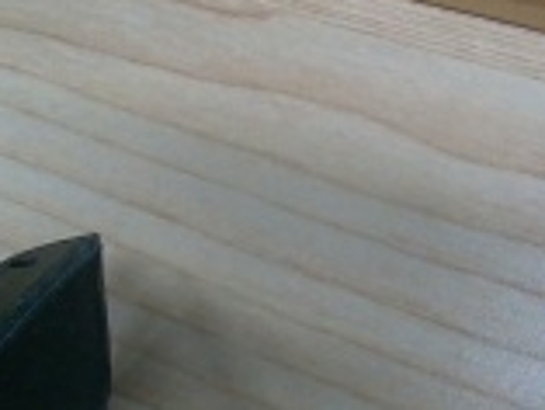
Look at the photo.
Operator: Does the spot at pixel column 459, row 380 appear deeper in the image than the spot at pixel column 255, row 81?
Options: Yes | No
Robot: No
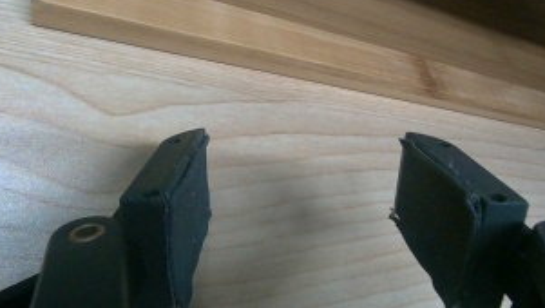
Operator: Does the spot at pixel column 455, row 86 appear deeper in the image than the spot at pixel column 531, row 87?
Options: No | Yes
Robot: No
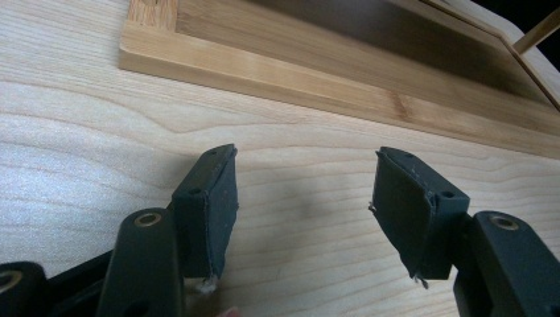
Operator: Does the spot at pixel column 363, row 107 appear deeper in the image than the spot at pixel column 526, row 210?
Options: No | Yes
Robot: No
